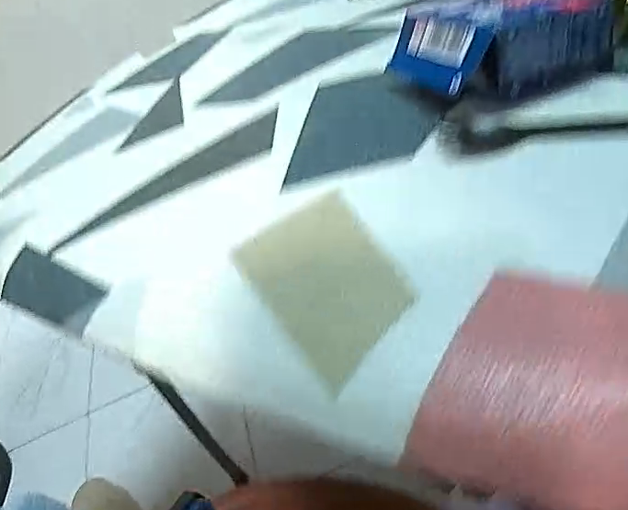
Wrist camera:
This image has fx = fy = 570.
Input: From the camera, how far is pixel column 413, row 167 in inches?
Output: Roughly 9.2 inches
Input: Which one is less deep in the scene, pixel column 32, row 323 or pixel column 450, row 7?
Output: Pixel column 450, row 7
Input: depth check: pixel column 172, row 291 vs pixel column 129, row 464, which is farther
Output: Pixel column 129, row 464
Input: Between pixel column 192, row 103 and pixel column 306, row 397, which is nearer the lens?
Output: Pixel column 306, row 397
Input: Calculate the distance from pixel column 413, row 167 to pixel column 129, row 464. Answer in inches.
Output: Roughly 30.2 inches
